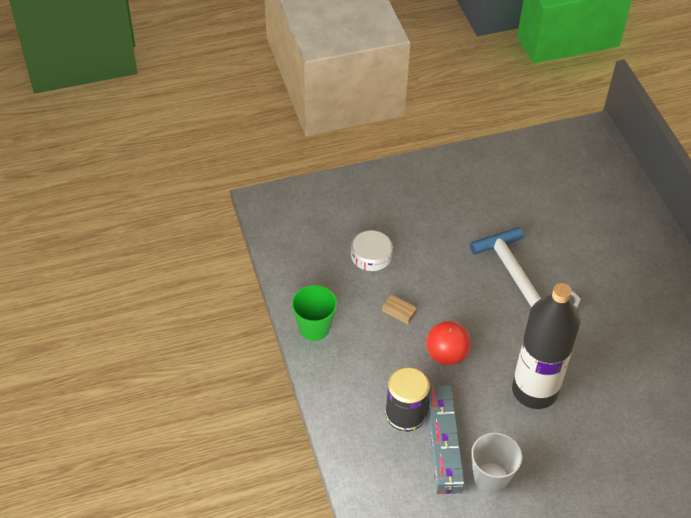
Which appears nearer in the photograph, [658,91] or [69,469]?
[69,469]

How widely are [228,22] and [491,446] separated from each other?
6.999 ft

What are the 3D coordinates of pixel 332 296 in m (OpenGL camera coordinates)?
(-0.026, -0.072, -2.211)

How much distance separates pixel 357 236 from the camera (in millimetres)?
2358

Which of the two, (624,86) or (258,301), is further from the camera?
(258,301)

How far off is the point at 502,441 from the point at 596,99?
71.11 inches

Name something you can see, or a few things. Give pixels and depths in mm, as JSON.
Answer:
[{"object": "cup", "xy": [313, 312], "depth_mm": 2265}, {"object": "bottle", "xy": [546, 349], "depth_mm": 2001}]

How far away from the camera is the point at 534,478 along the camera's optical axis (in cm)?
206.5

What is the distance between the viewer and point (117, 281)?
3.101 m

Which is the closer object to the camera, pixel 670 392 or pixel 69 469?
pixel 670 392

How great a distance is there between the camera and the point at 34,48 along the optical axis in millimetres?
3407

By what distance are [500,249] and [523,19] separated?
59.38 inches

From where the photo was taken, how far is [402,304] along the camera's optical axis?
227.5cm

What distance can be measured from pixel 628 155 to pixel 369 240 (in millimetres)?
642

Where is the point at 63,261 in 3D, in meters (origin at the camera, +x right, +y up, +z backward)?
(-0.765, -0.006, -3.142)

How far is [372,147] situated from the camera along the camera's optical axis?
11.240 ft

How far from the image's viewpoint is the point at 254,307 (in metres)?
3.056

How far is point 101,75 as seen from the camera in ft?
11.676
